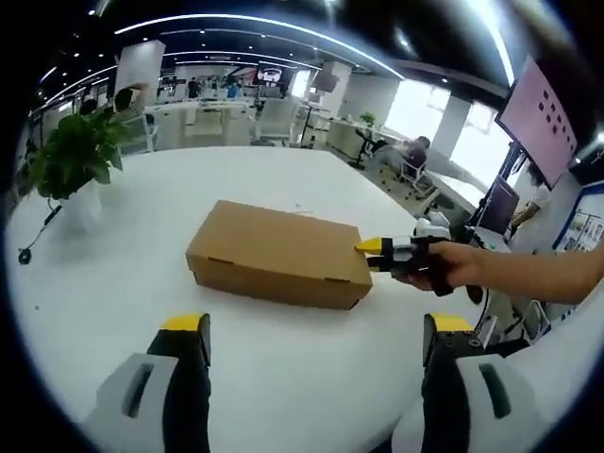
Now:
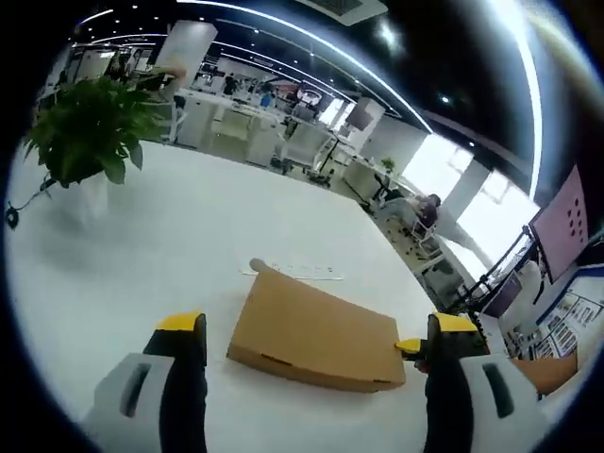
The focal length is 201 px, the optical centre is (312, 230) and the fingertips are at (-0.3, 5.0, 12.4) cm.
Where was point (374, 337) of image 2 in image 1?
[333, 242]
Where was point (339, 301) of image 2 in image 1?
[296, 216]
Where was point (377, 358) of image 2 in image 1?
[333, 259]
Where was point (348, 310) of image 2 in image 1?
[306, 223]
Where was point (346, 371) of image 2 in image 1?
[295, 269]
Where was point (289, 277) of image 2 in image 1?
[247, 205]
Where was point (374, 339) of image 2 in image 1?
[333, 244]
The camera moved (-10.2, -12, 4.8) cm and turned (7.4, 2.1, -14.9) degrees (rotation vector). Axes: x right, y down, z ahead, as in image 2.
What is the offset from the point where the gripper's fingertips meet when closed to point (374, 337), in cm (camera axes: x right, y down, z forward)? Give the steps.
In image 1: (333, 242)
Lens distortion: too large to triangulate
Estimated depth ≈ 31.4 cm
Right of the camera ≈ 11.1 cm
Down from the camera ≈ 19.3 cm
From the fingertips = (right, down, depth) - fingertips = (11.1, 19.3, 31.4) - (-0.3, 5.0, 12.4) = (11.4, 14.3, 19.0) cm
Would the fingertips close on that exact spot? no
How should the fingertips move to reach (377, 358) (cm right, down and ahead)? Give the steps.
In image 1: (333, 259)
Lens distortion: too large to triangulate
Estimated depth ≈ 27.8 cm
Right of the camera ≈ 10.9 cm
Down from the camera ≈ 21.6 cm
From the fingertips = (right, down, depth) - fingertips = (10.9, 21.6, 27.8) - (-0.3, 5.0, 12.4) = (11.2, 16.6, 15.4) cm
Would the fingertips close on that exact spot? no
